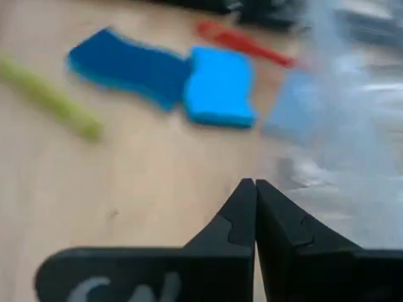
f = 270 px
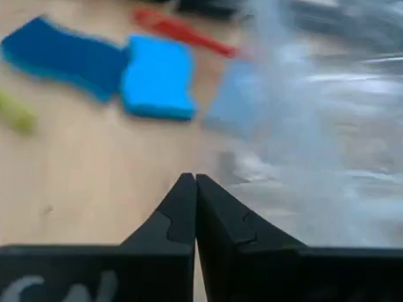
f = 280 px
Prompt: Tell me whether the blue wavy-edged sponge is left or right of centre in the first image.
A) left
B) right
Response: A

